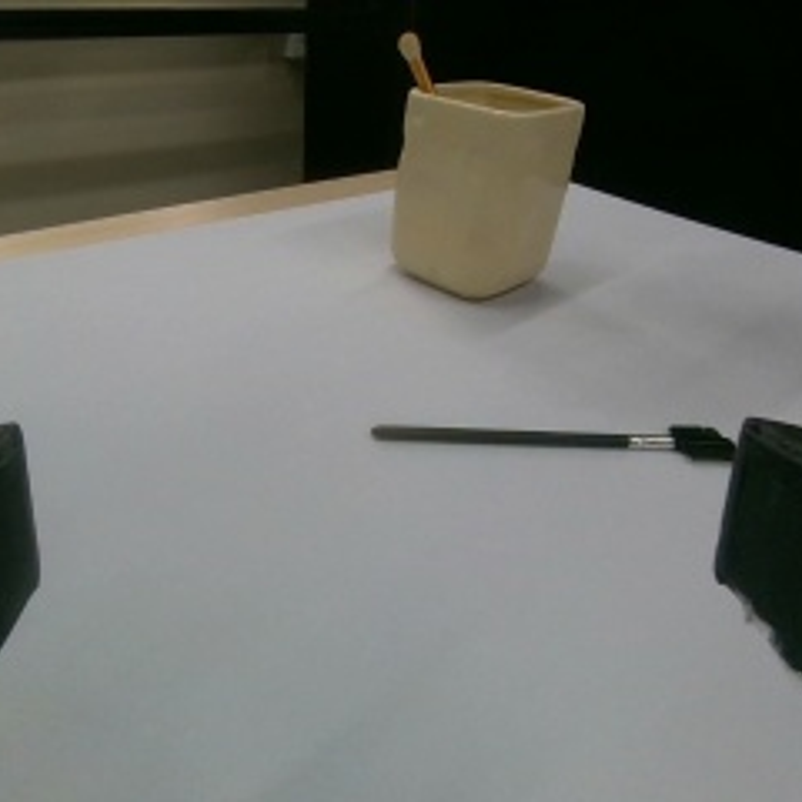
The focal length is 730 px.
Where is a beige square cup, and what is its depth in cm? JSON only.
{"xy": [489, 131], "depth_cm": 38.3}
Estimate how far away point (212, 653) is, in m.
0.21
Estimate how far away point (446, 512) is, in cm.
27.4
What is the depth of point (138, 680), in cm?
20.5
